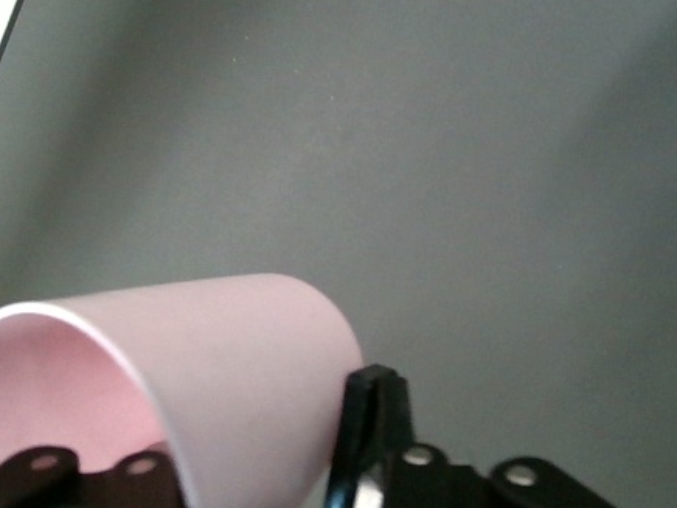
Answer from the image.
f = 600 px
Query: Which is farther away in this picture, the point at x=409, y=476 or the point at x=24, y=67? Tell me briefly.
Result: That's the point at x=24, y=67.
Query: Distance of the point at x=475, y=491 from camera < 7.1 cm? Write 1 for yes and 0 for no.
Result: 0
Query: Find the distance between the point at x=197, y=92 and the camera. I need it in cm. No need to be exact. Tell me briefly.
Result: Roughly 53 cm from the viewpoint.
